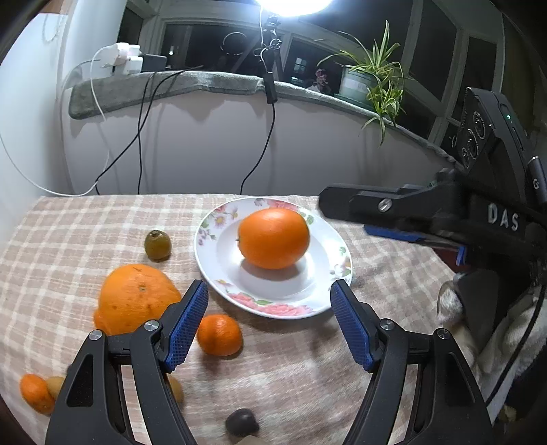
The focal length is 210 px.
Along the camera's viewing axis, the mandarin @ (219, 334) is 0.139 meters out.
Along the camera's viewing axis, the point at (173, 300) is 0.140 meters out.
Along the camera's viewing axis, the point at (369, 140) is 0.495 meters out.
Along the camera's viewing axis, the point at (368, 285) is 0.247 meters out.
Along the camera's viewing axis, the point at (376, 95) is 0.331 meters out.
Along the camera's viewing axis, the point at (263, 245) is 0.192 meters out.
